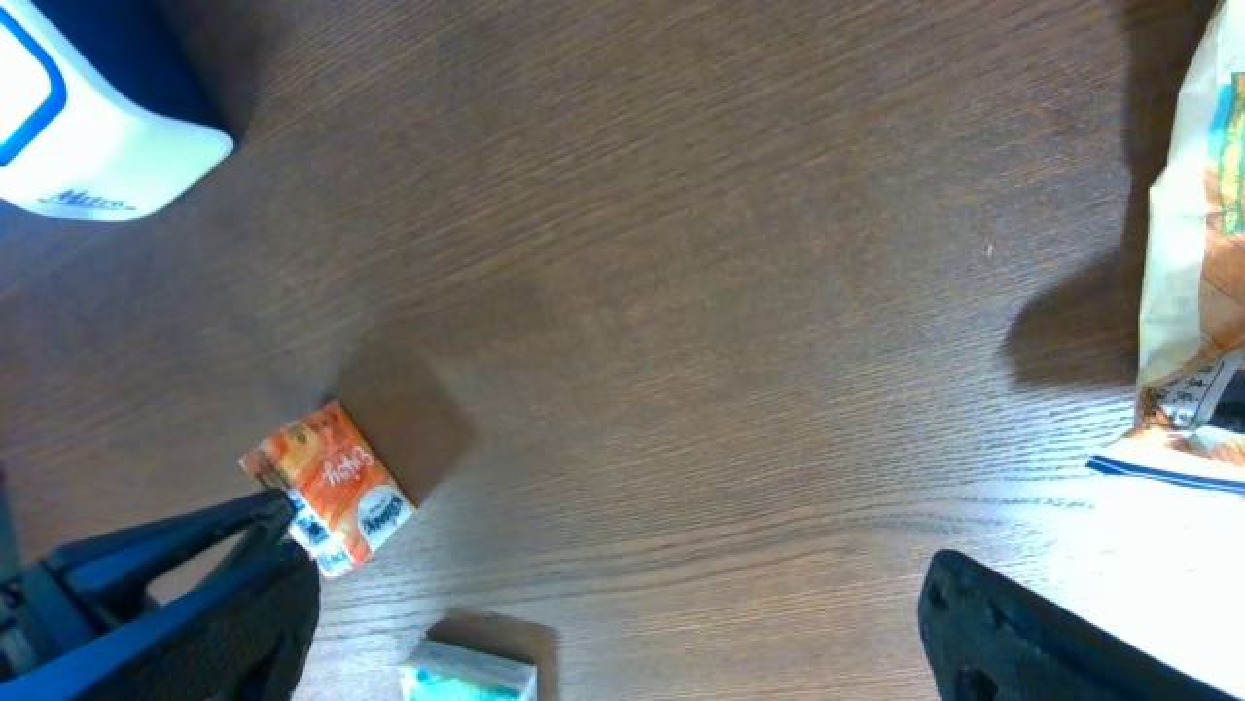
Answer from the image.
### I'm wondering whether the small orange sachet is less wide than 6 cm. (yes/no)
Yes.

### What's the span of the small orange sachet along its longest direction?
7.2 cm.

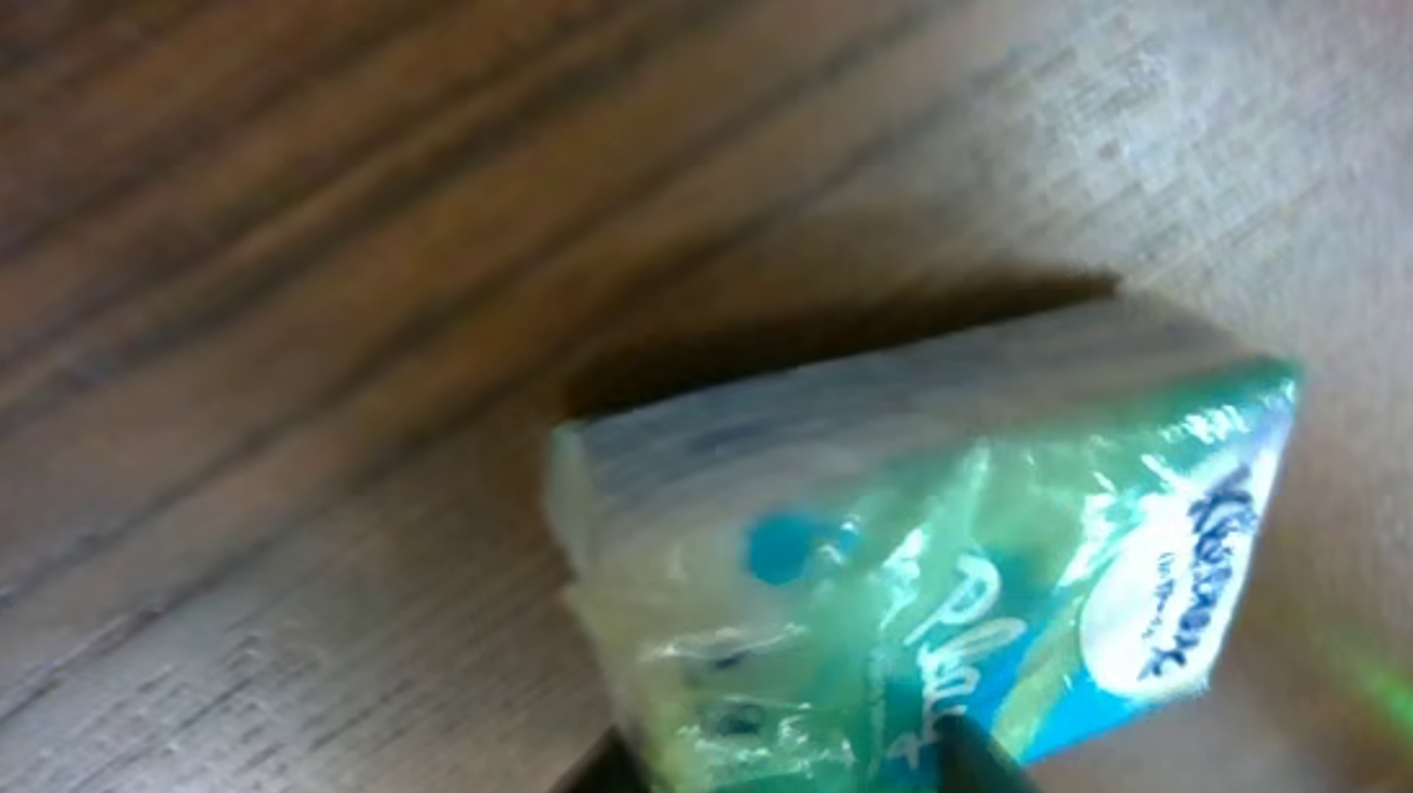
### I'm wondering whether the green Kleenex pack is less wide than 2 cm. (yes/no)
No.

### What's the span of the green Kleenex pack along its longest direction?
7.3 cm.

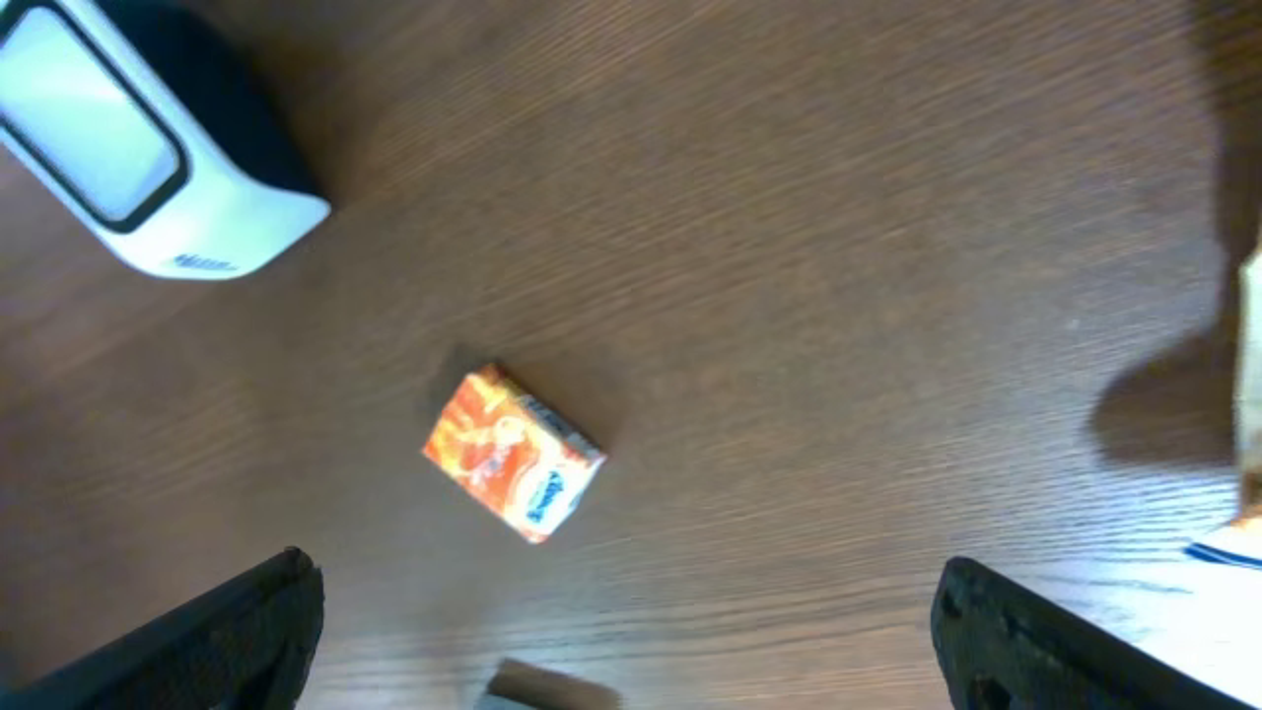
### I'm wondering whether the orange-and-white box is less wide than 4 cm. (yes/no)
No.

